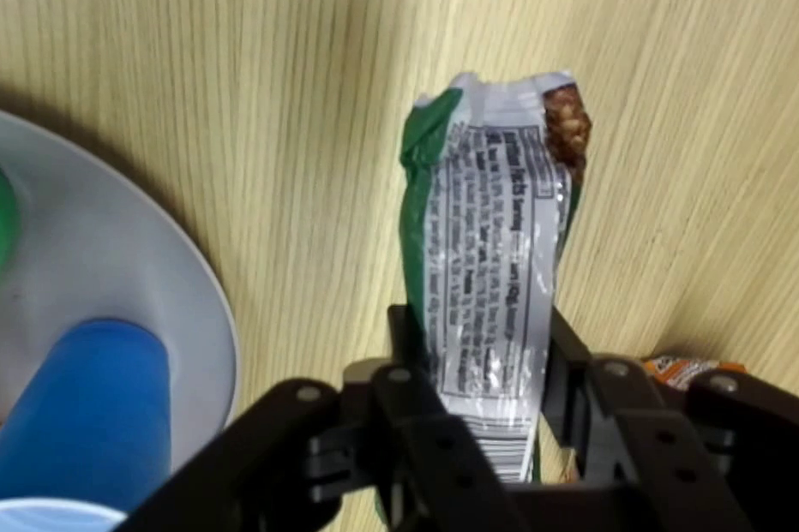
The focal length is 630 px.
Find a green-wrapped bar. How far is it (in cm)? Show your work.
Pixel: (485, 233)
Endpoints: (403, 264), (556, 278)
Apparent size = √((556 − 403)² + (278 − 264)²) = 154 px
Physical size ≈ 3.3 cm
Distance = focal length × physical size / apparent size = 630 × 3.3 / 154 = 13.5 cm
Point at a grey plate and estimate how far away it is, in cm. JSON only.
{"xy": [87, 225], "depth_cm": 28.3}
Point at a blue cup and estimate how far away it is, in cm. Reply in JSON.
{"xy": [70, 405], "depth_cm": 24.4}
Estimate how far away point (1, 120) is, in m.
0.253
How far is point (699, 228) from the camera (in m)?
0.320
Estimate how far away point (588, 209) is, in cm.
30.7
